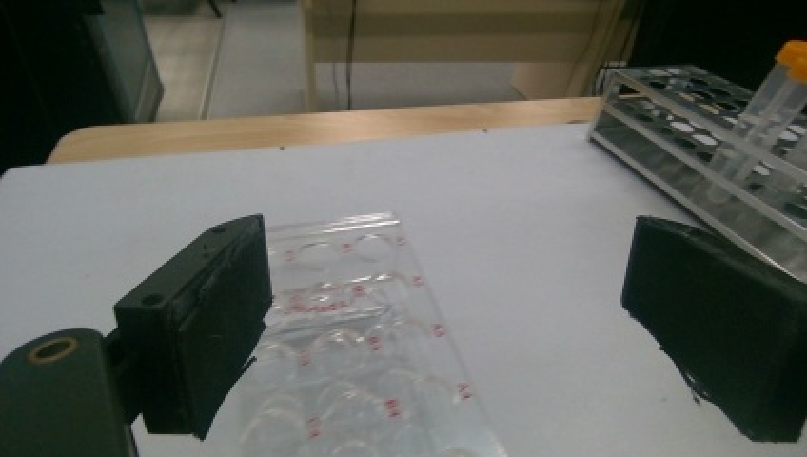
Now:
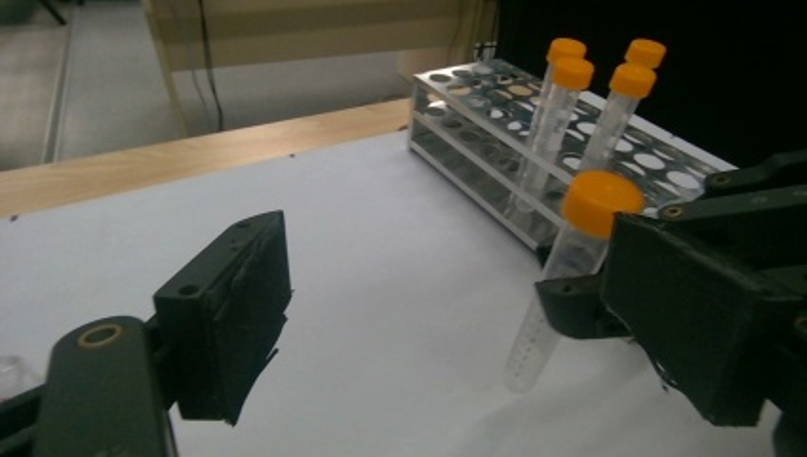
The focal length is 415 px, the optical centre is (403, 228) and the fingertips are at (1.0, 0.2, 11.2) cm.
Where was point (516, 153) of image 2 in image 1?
[721, 146]
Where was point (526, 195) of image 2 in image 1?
[727, 183]
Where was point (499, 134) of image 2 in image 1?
[708, 126]
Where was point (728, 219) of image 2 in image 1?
out of view
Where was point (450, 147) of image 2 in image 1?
[641, 138]
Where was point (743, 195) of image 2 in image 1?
out of view
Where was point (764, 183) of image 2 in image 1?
out of view
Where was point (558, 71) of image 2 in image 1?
[799, 68]
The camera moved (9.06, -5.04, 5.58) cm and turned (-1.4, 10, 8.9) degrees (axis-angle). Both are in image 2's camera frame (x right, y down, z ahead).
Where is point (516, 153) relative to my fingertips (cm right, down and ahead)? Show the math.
In image 1: (721, 146)
Lens distortion: small
Without the rotation = (721, 146) rotated by (1.4, -10, -8.9) degrees = (605, 106)
Shift in x = 605 - 516 = 89 px
Pixels from centre = 605 - 403 = 202 px
Depth = (focal length * move right - pixels from centre * move ahead) / shift = (415 * 9.06 - 202 * 5.58) / 89 = (3759.9 - 1127.16) / 89 = 2632.74 / 89 = 29.6 cm
Right of the camera = (x - centre x) * depth / focal length = (516 - 403) * 29.6 / 415 = 8.1 cm
Down from the camera = (y - centre y) * depth / focal length = (153 - 228) * 29.6 / 415 = -5.3 cm
From the fingertips = (right, down, depth) - fingertips = (8.1, -5.3, 29.6) - (1.0, 0.2, 11.2) = (7.1, -5.5, 18.4) cm
Between the fingers? no
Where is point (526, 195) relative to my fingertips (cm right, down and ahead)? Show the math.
In image 1: (727, 183)
Lens distortion: small
Without the rotation = (727, 183) rotated by (1.4, -10, -8.9) degrees = (615, 139)
Shift in x = 615 - 526 = 89 px
Pixels from centre = 615 - 403 = 212 px
Depth = (focal length * move right - pixels from centre * move ahead) / shift = (415 * 9.06 - 212 * 5.58) / 89 = (3759.9 - 1182.96) / 89 = 2576.94 / 89 = 29.0 cm
Right of the camera = (x - centre x) * depth / focal length = (526 - 403) * 29.0 / 415 = 8.6 cm
Down from the camera = (y - centre y) * depth / focal length = (195 - 228) * 29.0 / 415 = -2.3 cm
From the fingertips = (right, down, depth) - fingertips = (8.6, -2.3, 29.0) - (1.0, 0.2, 11.2) = (7.6, -2.5, 17.8) cm
Between the fingers? no
